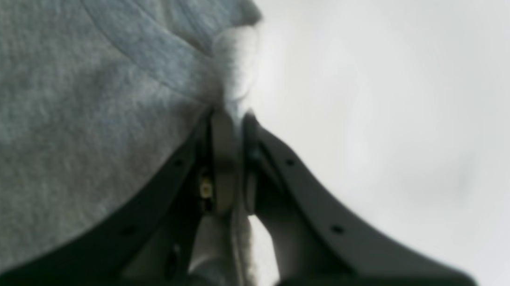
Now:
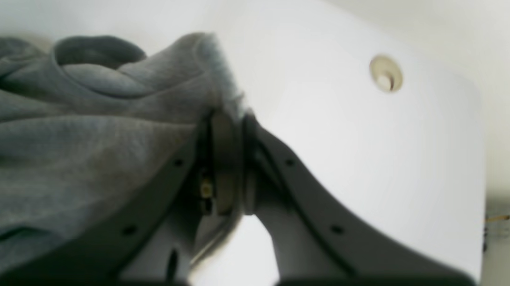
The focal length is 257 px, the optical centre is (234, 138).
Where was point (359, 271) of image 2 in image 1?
on the gripper
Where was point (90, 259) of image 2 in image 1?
on the gripper
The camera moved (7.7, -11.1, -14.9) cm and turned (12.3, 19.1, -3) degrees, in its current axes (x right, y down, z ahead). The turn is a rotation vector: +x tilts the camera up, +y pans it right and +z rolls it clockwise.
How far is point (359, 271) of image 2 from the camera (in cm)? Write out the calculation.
Same point in image 1: it moves with the camera, so can't triangulate
Depth ≈ 4.8 cm
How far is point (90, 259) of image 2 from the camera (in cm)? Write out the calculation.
Same point in image 1: it moves with the camera, so can't triangulate
Depth ≈ 5.2 cm
